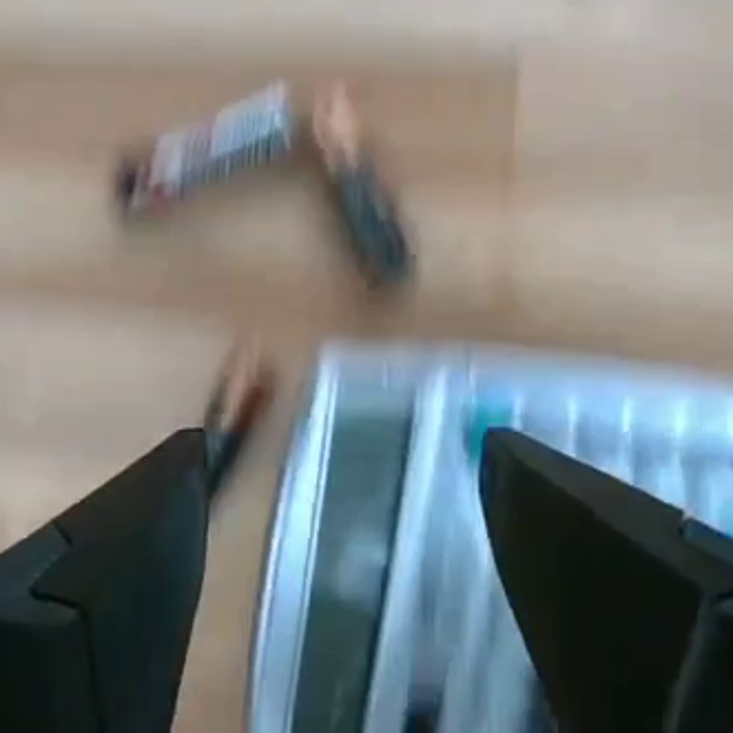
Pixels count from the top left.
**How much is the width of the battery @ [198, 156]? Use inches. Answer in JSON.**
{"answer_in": 0.7}

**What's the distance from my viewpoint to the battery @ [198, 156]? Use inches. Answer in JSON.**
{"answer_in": 7.8}

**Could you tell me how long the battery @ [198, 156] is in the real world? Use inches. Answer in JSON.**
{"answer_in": 2.1}

